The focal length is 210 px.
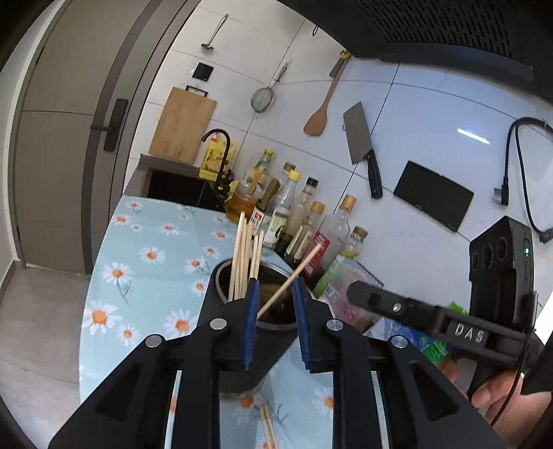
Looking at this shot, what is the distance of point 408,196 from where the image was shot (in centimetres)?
39.3

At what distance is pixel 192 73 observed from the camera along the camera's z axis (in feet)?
2.577

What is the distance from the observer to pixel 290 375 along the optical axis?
0.278 metres

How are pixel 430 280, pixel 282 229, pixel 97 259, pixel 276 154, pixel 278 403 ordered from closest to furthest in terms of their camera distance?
pixel 278 403, pixel 97 259, pixel 430 280, pixel 282 229, pixel 276 154

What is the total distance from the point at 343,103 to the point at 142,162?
952mm

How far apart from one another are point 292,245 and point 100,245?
1228 mm

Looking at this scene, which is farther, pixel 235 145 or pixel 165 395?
pixel 235 145

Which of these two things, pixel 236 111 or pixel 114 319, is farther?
pixel 236 111

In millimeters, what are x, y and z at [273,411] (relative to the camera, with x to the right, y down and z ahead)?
(-5, 242, 211)

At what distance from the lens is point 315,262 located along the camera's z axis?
517 millimetres

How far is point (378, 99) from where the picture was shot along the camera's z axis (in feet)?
1.508

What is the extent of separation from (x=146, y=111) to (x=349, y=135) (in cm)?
94.7

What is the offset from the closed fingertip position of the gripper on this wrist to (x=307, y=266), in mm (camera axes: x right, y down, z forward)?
(75, 54, 406)

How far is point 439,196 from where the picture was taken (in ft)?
1.095

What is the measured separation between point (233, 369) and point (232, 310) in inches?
1.22

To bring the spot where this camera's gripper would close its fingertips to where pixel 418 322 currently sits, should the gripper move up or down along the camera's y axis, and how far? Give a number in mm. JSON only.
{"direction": "down", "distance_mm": 19}

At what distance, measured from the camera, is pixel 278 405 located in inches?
8.73

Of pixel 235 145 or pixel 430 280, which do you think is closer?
pixel 430 280

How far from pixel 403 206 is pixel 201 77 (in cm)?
105.6

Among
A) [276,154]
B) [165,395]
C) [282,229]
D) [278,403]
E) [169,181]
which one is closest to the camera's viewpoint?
[165,395]

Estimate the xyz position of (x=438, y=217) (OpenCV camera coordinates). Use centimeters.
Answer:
(31.8, -2.8, 33.4)

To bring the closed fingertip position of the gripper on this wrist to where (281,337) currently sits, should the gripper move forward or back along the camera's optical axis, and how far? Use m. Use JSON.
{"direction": "forward", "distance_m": 0.032}

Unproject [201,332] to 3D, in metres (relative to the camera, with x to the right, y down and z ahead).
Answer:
(-0.030, 0.039, 0.073)

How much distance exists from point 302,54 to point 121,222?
3.445 ft

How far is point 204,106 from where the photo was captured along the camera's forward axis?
0.906 m

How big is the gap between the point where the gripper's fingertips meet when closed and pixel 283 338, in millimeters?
69

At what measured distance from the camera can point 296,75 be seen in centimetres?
79.4
